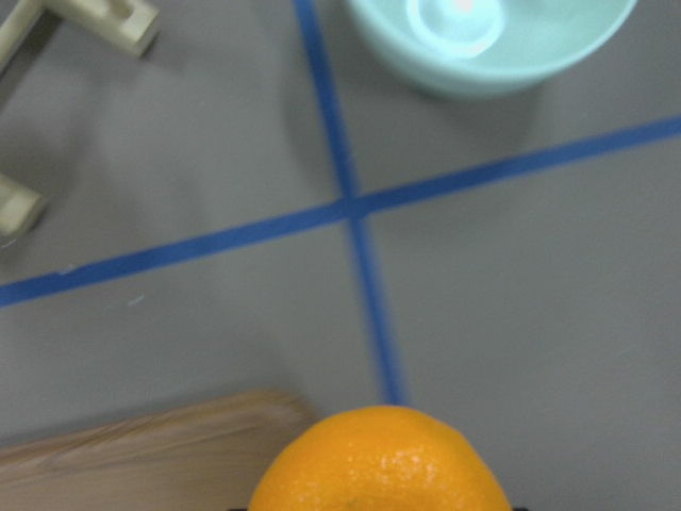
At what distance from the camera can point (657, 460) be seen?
23.3cm

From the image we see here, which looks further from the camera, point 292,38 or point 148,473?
point 292,38

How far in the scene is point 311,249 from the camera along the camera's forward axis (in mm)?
233

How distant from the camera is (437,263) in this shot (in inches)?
9.27

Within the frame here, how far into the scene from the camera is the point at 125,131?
0.236 metres

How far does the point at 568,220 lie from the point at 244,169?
160 mm

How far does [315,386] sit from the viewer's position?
0.735ft

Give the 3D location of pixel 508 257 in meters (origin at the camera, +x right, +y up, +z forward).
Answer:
(0.080, 0.000, 0.237)

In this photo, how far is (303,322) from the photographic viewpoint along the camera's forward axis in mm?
229

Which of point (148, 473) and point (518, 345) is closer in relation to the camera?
point (148, 473)

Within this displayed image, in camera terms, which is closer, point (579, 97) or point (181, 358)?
point (181, 358)

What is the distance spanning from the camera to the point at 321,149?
239 millimetres

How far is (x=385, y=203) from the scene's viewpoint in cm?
23.8

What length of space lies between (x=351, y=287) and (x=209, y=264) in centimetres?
6.8

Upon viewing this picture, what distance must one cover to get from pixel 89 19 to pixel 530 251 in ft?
0.775

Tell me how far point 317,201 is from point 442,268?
0.221 feet

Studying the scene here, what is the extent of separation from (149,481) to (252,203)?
5.09 inches

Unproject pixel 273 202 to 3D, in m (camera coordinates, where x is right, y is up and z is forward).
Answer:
(-0.032, 0.026, 0.235)

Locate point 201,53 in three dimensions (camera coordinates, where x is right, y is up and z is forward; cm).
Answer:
(-6.8, 10.0, 24.2)

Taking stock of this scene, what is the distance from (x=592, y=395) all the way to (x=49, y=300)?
0.842 ft

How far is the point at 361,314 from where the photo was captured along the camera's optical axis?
0.757 feet
